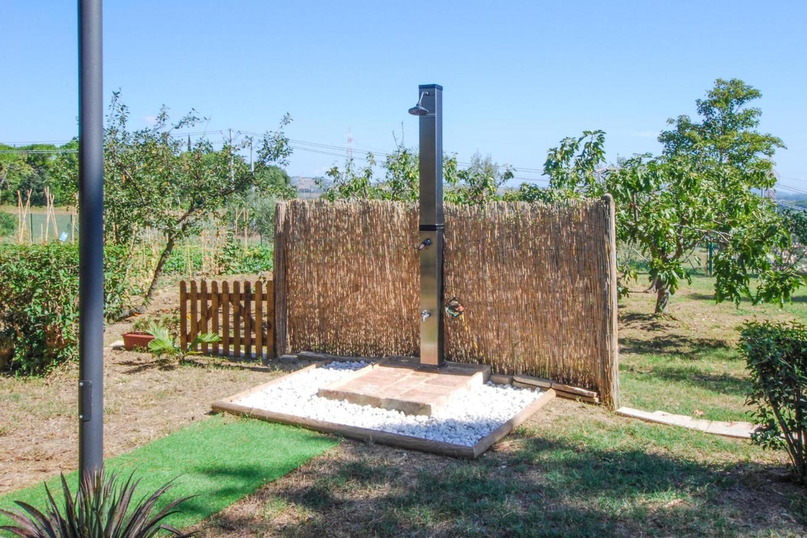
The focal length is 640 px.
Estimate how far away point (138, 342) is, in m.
7.88
